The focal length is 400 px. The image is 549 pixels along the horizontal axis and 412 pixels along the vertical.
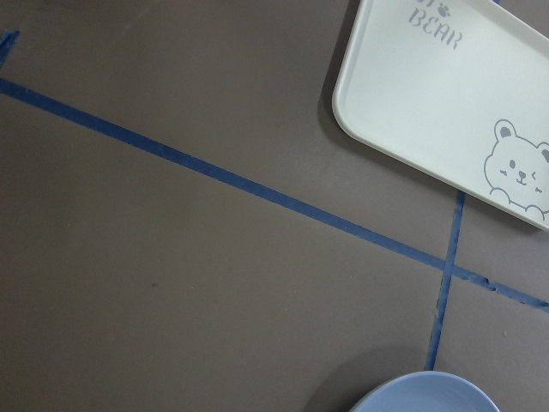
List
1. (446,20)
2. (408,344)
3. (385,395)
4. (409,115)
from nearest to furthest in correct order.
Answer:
(385,395) < (408,344) < (409,115) < (446,20)

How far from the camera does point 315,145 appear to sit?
34.3 cm

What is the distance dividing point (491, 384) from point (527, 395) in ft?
0.157

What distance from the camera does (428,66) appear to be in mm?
397

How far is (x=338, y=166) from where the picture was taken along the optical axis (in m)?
0.348

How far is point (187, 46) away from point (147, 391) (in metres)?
0.259

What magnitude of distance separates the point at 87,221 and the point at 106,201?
19mm

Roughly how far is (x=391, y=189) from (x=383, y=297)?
97 millimetres

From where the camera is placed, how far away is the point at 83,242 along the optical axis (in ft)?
0.892

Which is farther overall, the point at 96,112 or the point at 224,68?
the point at 224,68

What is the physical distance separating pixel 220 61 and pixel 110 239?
0.164 metres

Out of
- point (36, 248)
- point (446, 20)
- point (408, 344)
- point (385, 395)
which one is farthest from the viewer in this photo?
point (446, 20)

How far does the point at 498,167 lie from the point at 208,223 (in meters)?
0.304

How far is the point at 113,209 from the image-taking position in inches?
11.08

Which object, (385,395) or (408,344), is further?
(408,344)

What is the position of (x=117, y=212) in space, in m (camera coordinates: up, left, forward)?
(-0.003, 0.111, 0.282)

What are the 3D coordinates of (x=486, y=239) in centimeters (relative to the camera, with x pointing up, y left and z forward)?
(-3.0, -21.0, 39.5)

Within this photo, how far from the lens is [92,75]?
29.0 centimetres

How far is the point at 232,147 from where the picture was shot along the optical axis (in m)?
0.318

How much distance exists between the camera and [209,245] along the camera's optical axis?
0.985 ft

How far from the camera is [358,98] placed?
1.186ft

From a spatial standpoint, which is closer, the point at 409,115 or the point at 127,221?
the point at 127,221

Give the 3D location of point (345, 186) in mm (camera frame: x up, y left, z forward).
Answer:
(19, -61, 348)
